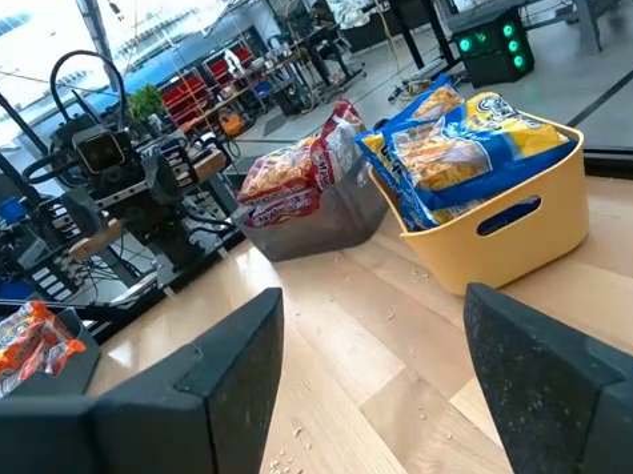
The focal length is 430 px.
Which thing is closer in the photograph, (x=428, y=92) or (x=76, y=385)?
(x=428, y=92)

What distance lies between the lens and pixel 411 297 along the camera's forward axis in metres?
0.382

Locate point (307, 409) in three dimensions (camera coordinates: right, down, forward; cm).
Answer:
(-0.7, 13.6, 33.9)

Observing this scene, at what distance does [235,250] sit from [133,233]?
0.527 ft

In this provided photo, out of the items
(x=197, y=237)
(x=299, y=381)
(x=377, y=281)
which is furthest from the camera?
(x=197, y=237)

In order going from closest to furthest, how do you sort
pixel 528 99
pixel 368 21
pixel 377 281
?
pixel 377 281, pixel 528 99, pixel 368 21

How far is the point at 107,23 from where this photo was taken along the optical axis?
4.327m

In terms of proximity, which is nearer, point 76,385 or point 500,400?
point 500,400

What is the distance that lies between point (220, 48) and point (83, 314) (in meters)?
4.485

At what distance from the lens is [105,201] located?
54.8 cm

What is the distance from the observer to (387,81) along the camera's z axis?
470.9cm

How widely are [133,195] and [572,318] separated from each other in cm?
52.4

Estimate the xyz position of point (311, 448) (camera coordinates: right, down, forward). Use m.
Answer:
(-0.003, 0.150, 0.305)

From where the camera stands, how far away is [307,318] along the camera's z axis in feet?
1.457

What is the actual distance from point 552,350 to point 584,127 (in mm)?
2763

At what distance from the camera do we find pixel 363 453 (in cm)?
27.9

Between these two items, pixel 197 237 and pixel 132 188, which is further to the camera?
pixel 197 237

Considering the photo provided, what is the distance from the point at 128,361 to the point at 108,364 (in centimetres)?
5.1

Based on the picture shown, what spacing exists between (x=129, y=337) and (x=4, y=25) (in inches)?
185.63

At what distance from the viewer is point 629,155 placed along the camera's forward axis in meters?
0.352

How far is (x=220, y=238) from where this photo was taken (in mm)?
773

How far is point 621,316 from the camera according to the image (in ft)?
0.846

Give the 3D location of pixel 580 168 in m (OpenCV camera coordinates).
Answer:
(0.181, -0.047, 0.288)
